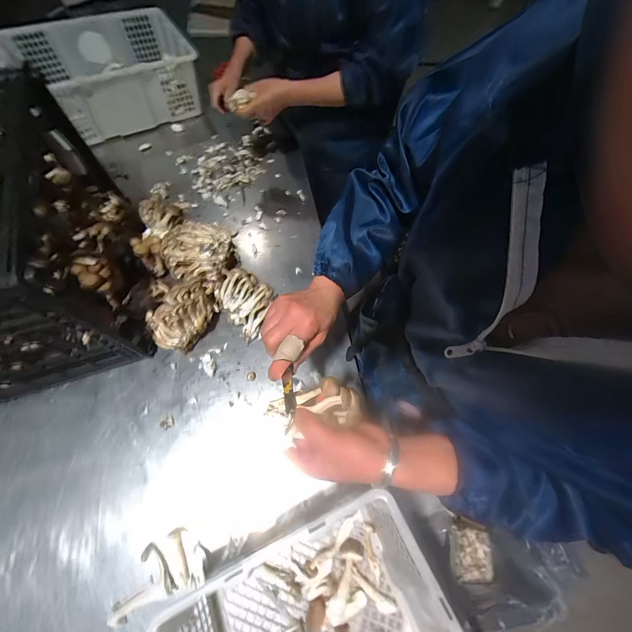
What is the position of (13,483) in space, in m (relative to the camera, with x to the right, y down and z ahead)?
(-0.587, 0.324, 0.554)

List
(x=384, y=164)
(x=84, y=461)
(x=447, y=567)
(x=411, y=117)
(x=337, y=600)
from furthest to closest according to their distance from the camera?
(x=447, y=567)
(x=84, y=461)
(x=337, y=600)
(x=384, y=164)
(x=411, y=117)

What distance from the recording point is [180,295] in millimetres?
595

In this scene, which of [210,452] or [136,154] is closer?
[210,452]

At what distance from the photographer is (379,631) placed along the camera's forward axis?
483mm

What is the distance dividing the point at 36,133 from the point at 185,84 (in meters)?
0.489

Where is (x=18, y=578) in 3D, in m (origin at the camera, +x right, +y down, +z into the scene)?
(-0.523, 0.461, 0.501)

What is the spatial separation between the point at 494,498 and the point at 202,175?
0.978 m

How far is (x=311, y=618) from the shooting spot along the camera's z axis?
0.475 meters

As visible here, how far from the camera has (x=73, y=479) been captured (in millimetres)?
560

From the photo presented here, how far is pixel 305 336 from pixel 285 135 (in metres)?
0.854

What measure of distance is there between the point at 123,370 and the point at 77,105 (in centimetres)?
84.8

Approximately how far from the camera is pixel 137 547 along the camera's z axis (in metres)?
0.520

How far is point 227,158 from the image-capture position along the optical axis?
0.899 meters

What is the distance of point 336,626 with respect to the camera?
1.484ft

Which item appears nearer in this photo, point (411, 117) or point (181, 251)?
point (411, 117)

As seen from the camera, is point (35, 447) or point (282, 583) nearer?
point (282, 583)

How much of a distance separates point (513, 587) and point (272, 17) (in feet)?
5.048

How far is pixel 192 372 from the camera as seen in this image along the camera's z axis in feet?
2.072

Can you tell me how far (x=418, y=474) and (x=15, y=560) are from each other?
73.3 centimetres

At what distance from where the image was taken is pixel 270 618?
0.479 m

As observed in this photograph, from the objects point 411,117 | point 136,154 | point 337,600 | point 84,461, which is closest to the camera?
point 411,117

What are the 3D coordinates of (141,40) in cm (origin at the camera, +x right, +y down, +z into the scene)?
(-65.1, -102.9, 106.7)
